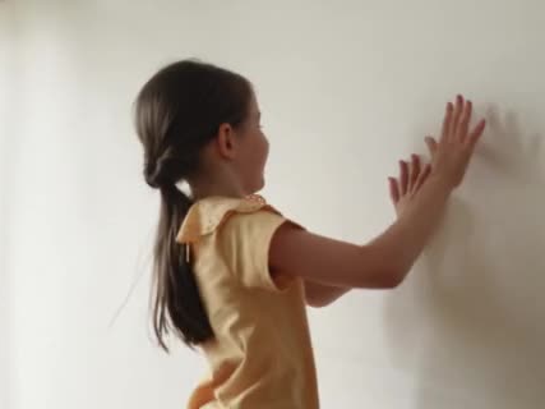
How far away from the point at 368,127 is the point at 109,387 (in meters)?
0.75

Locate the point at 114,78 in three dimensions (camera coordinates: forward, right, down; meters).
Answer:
(1.40, -0.28, -0.22)

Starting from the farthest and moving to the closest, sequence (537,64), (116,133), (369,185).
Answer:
(116,133)
(369,185)
(537,64)

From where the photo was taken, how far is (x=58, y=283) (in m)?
1.54

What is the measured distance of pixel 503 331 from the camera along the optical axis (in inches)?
37.6

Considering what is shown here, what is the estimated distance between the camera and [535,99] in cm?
90

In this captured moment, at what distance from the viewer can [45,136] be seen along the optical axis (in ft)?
5.00

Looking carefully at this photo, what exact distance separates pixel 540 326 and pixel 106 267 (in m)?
0.80

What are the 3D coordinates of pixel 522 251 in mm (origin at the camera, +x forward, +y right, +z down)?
(933, 287, 54)

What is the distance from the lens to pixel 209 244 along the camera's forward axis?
3.15 ft

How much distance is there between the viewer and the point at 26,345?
63.5 inches

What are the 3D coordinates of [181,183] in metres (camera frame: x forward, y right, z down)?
(1.07, -0.12, -0.03)

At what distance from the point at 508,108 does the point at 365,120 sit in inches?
7.8

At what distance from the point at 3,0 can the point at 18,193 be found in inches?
15.0

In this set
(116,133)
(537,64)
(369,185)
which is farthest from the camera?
(116,133)

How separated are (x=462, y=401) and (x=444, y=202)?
25 centimetres

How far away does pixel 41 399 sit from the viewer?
160cm

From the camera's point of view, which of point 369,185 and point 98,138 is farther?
point 98,138

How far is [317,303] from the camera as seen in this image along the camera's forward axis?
1112 millimetres

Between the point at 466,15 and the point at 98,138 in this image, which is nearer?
the point at 466,15

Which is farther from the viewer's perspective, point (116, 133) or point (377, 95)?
point (116, 133)

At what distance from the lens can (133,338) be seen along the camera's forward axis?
144 centimetres
